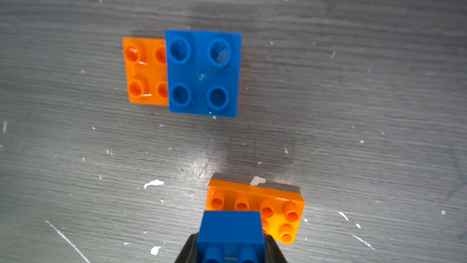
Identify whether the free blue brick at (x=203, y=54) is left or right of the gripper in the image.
left
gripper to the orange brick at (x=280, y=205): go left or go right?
right
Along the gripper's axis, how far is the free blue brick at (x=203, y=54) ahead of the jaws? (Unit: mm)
about 16 mm
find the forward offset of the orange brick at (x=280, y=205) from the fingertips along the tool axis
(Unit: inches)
about 0.8 in
